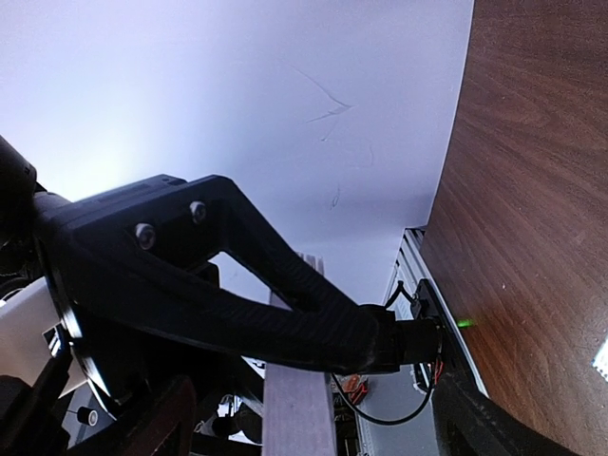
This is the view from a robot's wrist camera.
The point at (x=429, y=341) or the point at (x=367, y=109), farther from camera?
point at (x=367, y=109)
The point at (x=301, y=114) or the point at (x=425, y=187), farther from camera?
point at (x=425, y=187)
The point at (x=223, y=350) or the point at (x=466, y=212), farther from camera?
point at (x=466, y=212)
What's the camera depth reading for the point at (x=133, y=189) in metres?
0.100
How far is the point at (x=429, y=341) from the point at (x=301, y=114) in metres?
0.367
